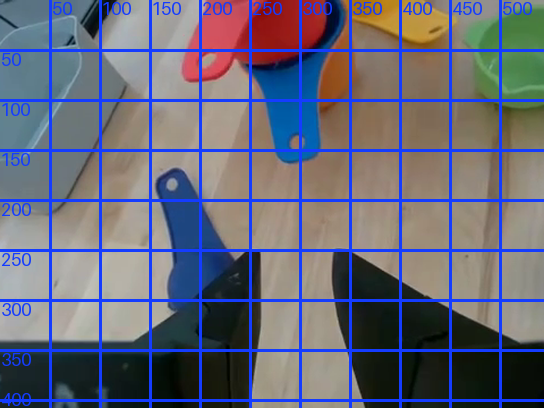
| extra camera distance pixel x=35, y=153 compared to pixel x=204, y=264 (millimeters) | 81 |
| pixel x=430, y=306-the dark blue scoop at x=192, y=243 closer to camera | pixel x=430, y=306 |
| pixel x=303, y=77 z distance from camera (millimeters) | 239 |
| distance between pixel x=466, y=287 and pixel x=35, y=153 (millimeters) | 354 |
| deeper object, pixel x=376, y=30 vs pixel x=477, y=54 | pixel x=376, y=30 |
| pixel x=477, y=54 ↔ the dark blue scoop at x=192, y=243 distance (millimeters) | 225 |
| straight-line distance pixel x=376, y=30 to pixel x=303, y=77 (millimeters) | 118 |
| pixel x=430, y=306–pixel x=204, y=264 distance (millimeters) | 190 |
